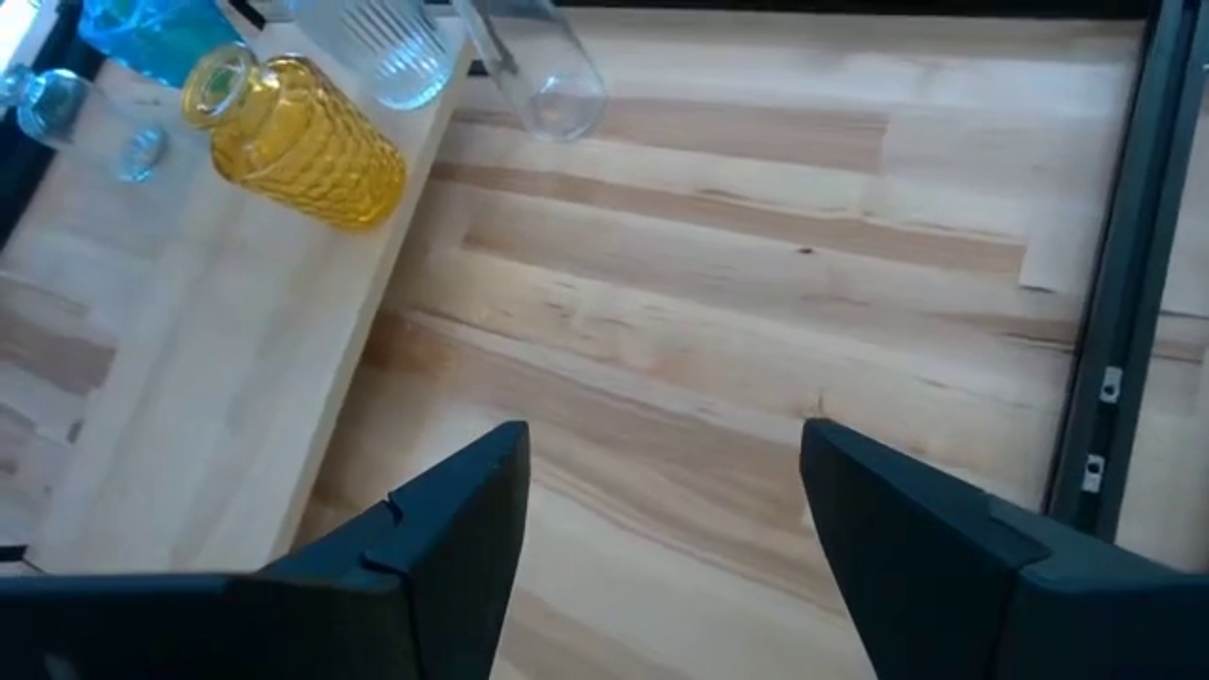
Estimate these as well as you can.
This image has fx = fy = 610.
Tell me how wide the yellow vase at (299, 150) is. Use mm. 69 mm or so.
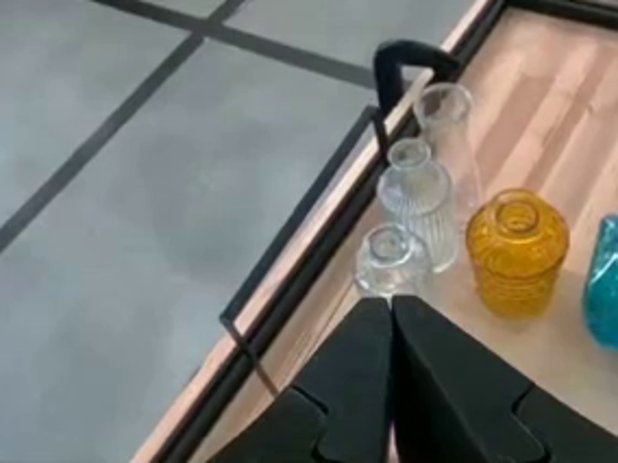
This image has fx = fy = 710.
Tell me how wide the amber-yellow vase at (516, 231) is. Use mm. 67 mm or so.
